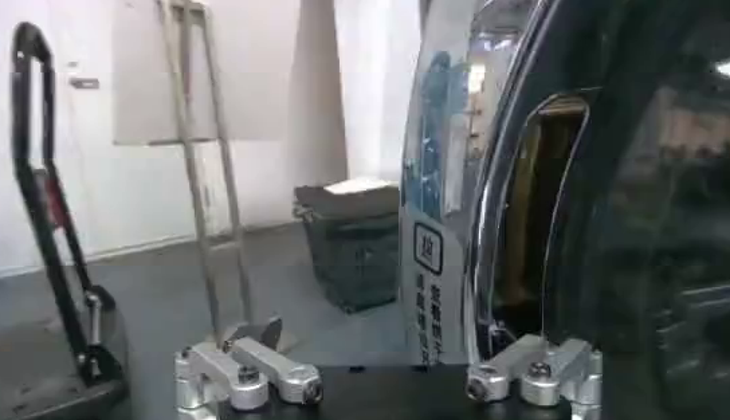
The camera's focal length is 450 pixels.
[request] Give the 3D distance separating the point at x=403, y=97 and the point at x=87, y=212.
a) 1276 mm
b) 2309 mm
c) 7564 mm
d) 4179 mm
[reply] b)
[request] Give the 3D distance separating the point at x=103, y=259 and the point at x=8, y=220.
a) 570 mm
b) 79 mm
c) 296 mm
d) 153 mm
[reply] a)
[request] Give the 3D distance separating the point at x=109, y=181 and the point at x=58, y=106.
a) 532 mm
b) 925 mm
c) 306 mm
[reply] a)
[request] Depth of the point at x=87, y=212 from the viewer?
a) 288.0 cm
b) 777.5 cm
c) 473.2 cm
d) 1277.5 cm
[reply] a)
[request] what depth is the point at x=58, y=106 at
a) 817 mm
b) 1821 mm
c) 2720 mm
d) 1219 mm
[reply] c)
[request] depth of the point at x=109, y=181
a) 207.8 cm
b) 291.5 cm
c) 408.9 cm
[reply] b)
